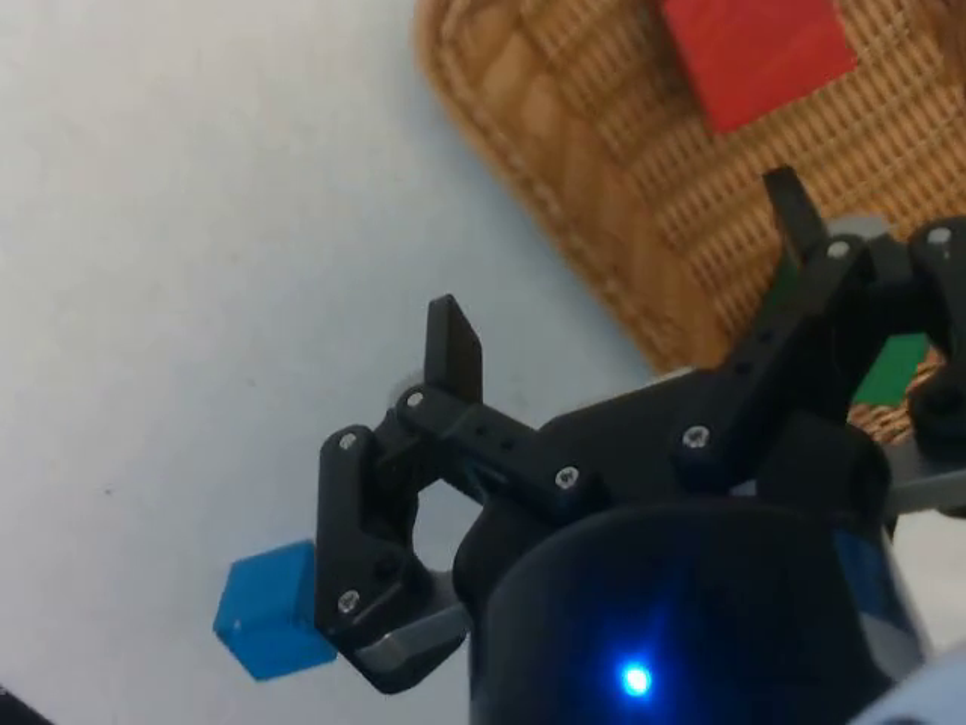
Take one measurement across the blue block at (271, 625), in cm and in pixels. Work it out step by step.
True size ≈ 6.6 cm
Opposite edges: (257, 556), (282, 674)
Size in pixels = √((282 − 257)² + (674 − 556)²) = 121 px
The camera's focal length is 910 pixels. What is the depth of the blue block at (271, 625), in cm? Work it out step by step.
Depth = focal length × true size / size in pixels = 910 × 6.6 / 121 = 49.6 cm
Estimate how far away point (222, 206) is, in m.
0.403
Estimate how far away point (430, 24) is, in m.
0.295
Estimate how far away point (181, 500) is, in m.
0.504
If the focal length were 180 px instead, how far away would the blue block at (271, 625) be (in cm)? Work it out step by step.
Depth = focal length × true size / size in pixels = 180 × 6.6 / 121 = 9.8 cm
